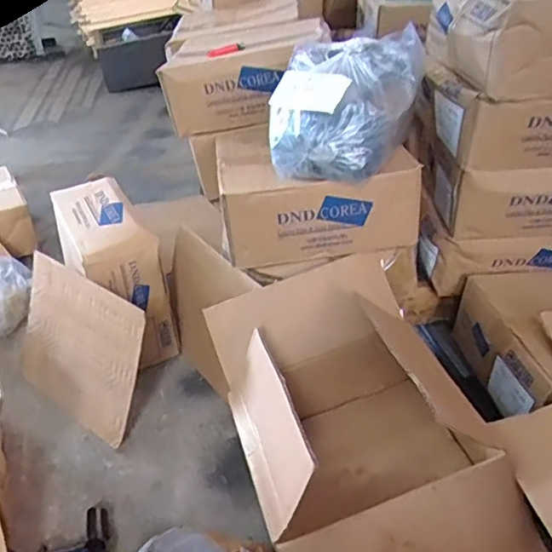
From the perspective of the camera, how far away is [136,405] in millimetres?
1035

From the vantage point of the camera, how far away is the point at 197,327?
1.105 m

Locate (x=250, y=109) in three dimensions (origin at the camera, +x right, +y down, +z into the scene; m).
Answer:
(-0.051, -0.327, 1.107)

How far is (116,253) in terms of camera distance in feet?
3.274

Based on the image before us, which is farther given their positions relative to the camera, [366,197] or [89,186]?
[89,186]

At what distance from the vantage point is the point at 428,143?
3.669ft

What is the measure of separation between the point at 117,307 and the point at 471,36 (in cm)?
71.7

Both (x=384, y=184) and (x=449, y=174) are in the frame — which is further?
(x=449, y=174)

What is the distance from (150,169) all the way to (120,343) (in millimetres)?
1239

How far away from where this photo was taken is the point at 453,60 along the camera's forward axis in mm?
960

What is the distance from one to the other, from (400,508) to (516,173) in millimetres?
544

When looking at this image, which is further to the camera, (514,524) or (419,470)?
(419,470)

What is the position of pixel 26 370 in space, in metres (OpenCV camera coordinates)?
(-0.484, 0.183, 1.095)

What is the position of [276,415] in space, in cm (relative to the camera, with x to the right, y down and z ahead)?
(0.1, 18.0, 72.8)

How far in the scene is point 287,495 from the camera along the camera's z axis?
68.5cm

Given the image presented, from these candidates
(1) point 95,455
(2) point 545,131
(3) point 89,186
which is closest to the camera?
(2) point 545,131

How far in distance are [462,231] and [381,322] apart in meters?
0.323

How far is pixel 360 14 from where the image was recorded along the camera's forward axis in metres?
1.626

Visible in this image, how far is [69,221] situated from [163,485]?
1.721 feet

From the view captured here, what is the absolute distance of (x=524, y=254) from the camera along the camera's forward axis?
3.285 ft

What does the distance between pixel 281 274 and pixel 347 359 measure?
18.2cm

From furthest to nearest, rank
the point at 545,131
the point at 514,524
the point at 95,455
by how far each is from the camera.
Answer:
the point at 95,455 → the point at 545,131 → the point at 514,524

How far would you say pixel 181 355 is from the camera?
1.155 metres
